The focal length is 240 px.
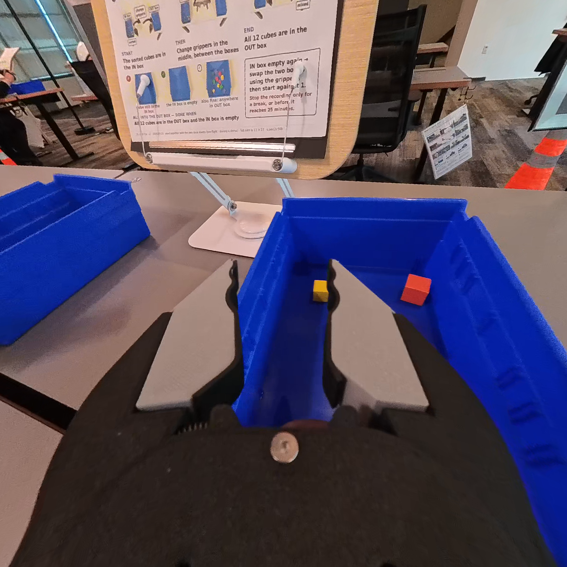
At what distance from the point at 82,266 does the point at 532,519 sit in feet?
1.61

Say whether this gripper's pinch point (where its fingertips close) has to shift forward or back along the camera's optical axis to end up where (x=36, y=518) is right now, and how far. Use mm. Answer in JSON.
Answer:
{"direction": "back", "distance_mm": 109}

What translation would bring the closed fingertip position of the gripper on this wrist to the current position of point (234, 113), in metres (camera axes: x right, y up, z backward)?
(-0.057, 0.183, -0.123)

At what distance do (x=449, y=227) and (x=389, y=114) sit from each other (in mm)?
1672

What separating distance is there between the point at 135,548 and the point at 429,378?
7.4cm

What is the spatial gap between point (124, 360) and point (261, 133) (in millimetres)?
281

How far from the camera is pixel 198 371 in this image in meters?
0.07

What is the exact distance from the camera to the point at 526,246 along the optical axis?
1.150ft

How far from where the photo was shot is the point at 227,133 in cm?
28.6

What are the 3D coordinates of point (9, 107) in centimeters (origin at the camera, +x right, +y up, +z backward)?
(-363.2, 233.1, -315.8)

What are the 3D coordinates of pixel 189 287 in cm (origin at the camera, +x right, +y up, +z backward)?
(-14.1, -0.6, -35.9)

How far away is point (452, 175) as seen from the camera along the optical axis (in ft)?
7.01

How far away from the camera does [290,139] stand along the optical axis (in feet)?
0.87

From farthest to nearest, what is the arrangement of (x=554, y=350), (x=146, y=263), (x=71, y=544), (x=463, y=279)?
(x=146, y=263) → (x=463, y=279) → (x=554, y=350) → (x=71, y=544)

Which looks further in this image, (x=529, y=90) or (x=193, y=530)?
(x=529, y=90)

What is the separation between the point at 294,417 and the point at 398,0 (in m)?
2.90

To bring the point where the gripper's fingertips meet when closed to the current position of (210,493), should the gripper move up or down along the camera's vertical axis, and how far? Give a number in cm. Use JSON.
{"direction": "down", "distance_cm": 5.2}

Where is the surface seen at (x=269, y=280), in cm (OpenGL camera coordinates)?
(-1.5, 0.3, -25.8)

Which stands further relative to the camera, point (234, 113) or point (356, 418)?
point (234, 113)

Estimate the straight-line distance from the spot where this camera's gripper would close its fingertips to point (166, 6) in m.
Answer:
0.33

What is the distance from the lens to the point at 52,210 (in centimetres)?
47.1

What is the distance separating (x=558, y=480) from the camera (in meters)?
0.13

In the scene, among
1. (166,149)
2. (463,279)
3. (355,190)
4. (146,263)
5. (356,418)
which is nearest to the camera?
(356,418)

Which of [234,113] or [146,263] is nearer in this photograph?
[234,113]

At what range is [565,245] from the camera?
1.129 ft

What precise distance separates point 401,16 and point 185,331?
5.954ft

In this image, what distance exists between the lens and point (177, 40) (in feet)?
0.88
